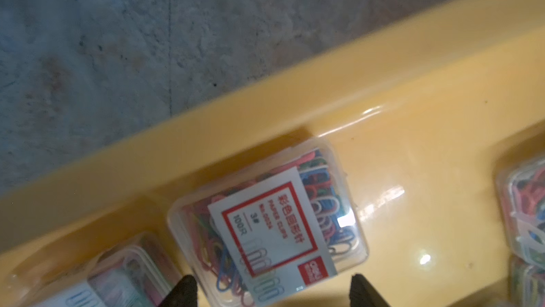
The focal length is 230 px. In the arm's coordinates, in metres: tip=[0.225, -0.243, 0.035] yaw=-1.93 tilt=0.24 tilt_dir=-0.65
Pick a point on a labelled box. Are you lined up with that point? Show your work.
Labelled box: pixel (268, 228)
Spot straight below the gripper: (273, 283)
Offset right in the picture ≈ -0.002 m
Offset up in the picture ≈ 0.024 m
Picture right, in the arm's axes = (cos(yaw), sin(yaw)) = (cos(-1.93), sin(-1.93)) = (-0.352, -0.936)
Picture up, in the arm's axes = (-sin(yaw), cos(yaw)) = (0.936, -0.352)
Move = offset right × picture right + offset up × picture up = -0.002 × (-0.352, -0.936) + 0.024 × (0.936, -0.352) = (0.023, -0.007) m
Goal = tip + move = (0.225, -0.243) + (0.023, -0.007) = (0.248, -0.250) m
Distance to move = √(0.023² + (-0.007)²) = 0.024 m
Lined up (within 0.02 m)? 0.024 ≥ 0.02, so no
